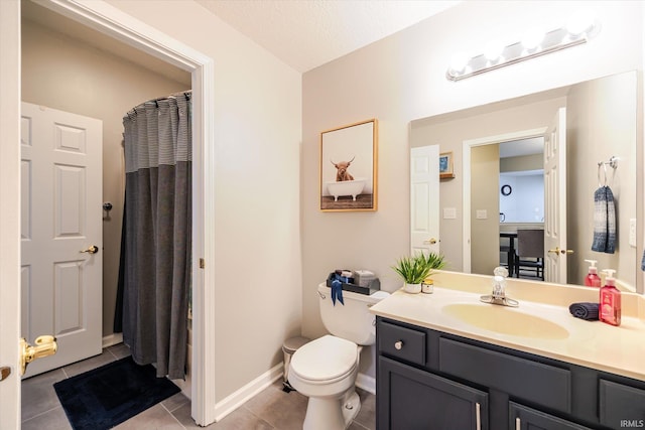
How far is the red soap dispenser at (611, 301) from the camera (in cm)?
105.7
